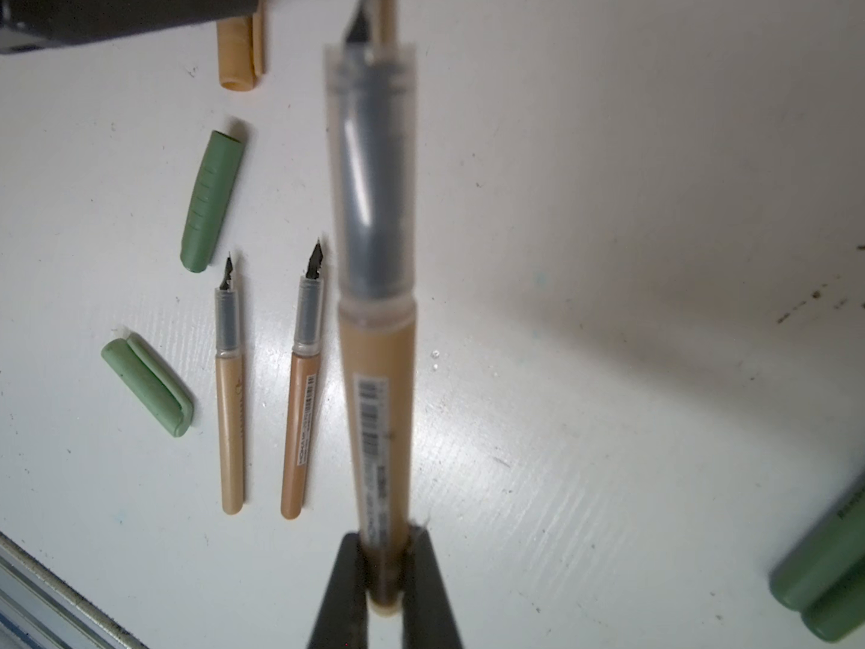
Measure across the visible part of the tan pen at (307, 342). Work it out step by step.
Physical size: about 12.5 cm
Edge pixels: (290, 519), (317, 241)
Size in the image = sqrt((317 - 290)^2 + (519 - 241)^2) = 279 px
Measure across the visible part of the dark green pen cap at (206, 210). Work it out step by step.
Physical size: about 5.8 cm
Edge pixels: (189, 270), (228, 136)
Size in the image = sqrt((228 - 189)^2 + (270 - 136)^2) = 140 px
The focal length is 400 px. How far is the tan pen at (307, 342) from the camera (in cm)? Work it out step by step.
Depth = focal length * physical size / size in the image = 400 * 12.5 / 279 = 17.9 cm
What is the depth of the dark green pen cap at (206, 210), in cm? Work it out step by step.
Depth = focal length * physical size / size in the image = 400 * 5.8 / 140 = 16.6 cm
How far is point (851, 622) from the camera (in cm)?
13.0
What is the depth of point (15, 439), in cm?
26.8
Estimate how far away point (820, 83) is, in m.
0.116
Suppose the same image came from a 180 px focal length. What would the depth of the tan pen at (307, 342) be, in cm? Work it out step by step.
Depth = focal length * physical size / size in the image = 180 * 12.5 / 279 = 8.1 cm
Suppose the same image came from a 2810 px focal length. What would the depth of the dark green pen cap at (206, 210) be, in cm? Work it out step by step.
Depth = focal length * physical size / size in the image = 2810 * 5.8 / 140 = 116.4 cm
